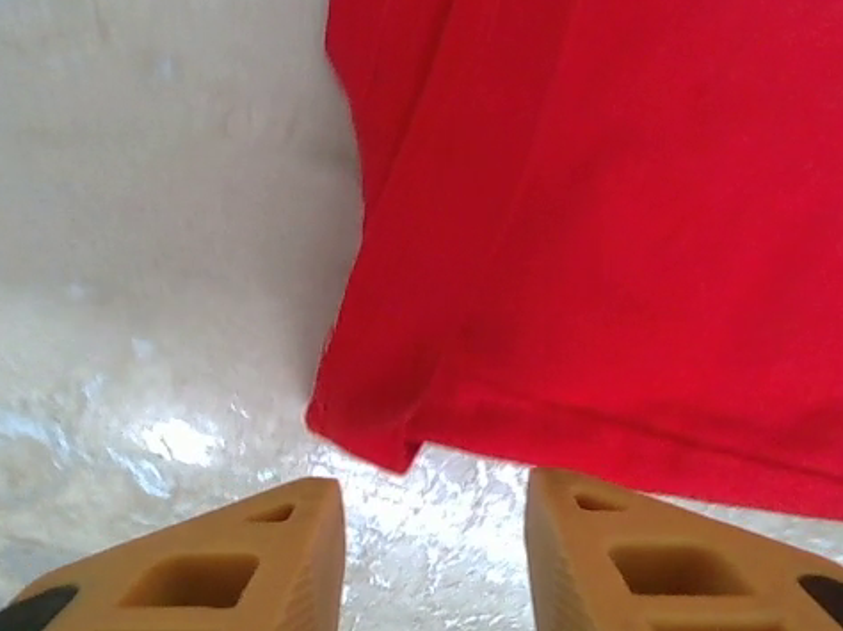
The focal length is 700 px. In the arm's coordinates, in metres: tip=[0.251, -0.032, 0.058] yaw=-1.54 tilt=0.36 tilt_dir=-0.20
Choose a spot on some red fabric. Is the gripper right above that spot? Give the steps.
Red fabric: at (669, 75)
Going straight down, the gripper lands at: (410, 409)
Offset right in the picture ≈ 0.046 m
Offset up in the picture ≈ 0.063 m
Picture right, in the arm's axes = (cos(yaw), sin(yaw)) = (cos(-1.54), sin(-1.54)) = (0.031, -1.000)
Picture up, in the arm's axes = (-sin(yaw), cos(yaw)) = (1.000, 0.031)
Move = offset right × picture right + offset up × picture up = 0.046 × (0.031, -1.000) + 0.063 × (1.000, 0.031) = (0.064, -0.044) m
Target = tip + move = (0.251, -0.032) + (0.064, -0.044) = (0.315, -0.076) m
Length of the move = √(0.064² + (-0.044)²) = 0.078 m
Lined up (within 0.02 m)? 0.078 ≥ 0.02, so no
